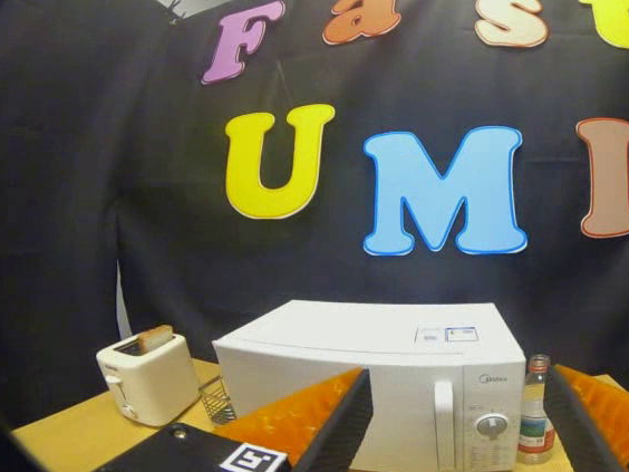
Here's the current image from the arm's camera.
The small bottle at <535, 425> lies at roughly 34.2 centimeters from the camera.
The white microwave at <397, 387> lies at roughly 36.6 centimeters from the camera.
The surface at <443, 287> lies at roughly 70.4 centimeters from the camera.
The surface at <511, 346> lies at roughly 35.7 centimeters from the camera.
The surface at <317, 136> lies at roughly 84.1 centimeters from the camera.
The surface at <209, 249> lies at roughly 95.0 centimeters from the camera.
